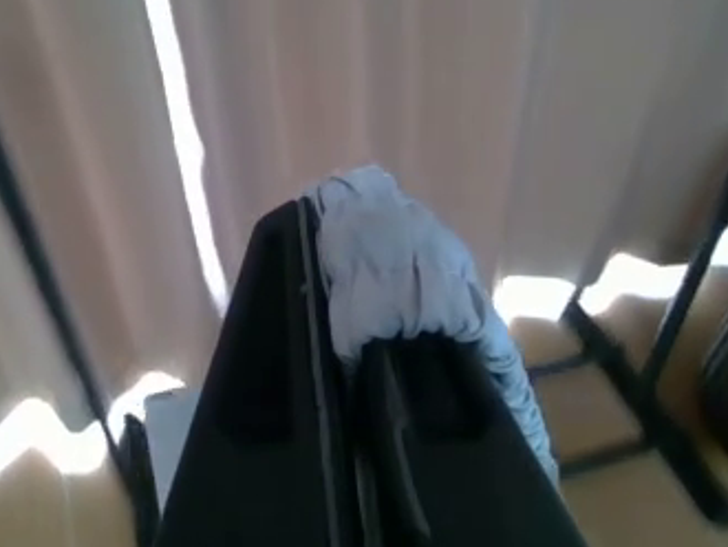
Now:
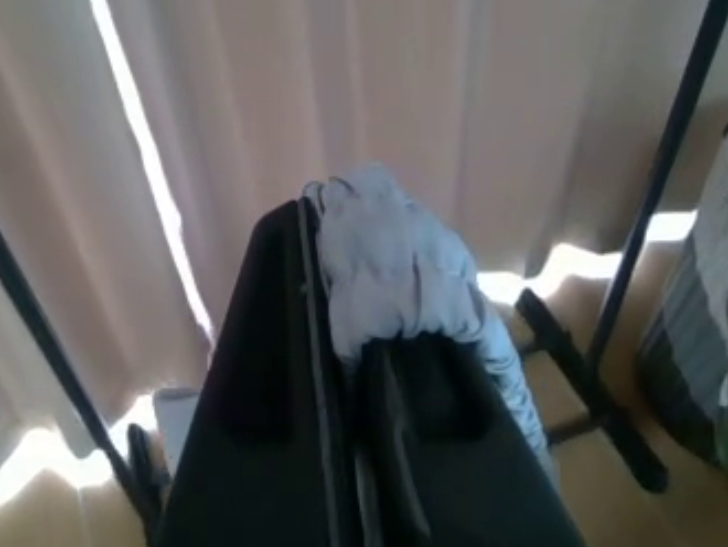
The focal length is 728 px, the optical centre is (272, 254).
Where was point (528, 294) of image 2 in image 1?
[574, 306]
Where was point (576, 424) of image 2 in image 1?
[627, 446]
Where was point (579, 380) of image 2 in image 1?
[633, 398]
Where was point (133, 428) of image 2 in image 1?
[130, 418]
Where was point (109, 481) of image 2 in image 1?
[99, 467]
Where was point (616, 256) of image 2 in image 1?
[680, 269]
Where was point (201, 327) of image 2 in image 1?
[219, 297]
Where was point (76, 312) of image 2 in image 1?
[84, 266]
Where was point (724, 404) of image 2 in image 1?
out of view
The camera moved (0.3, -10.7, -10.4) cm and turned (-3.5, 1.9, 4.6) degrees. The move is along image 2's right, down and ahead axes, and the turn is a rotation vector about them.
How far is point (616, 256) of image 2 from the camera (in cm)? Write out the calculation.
In image 1: (680, 269)
Lens distortion: small
Without the rotation = (680, 269) rotated by (3.5, -1.9, -4.6) degrees = (648, 193)
Shift in y = 193 - 256 = -63 px
Pixels from centre = 193 - 254 = -61 px
Depth = (focal length * move down - pixels from centre * move ahead) / shift = (728 * (-10.7) - (-61) * (-10.4)) / (-63) = (-7789.6 - 634.4) / (-63) = -8424 / (-63) = 133.7 cm
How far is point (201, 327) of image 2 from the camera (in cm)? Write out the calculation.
In image 1: (219, 297)
Lens distortion: small
Without the rotation = (219, 297) rotated by (3.5, -1.9, -4.6) degrees = (197, 258)
Shift in y = 258 - 327 = -69 px
Pixels from centre = 258 - 254 = 4 px
Depth = (focal length * move down - pixels from centre * move ahead) / shift = (728 * (-10.7) - 4 * (-10.4)) / (-69) = (-7789.6 - (-41.6)) / (-69) = -7748 / (-69) = 112.3 cm
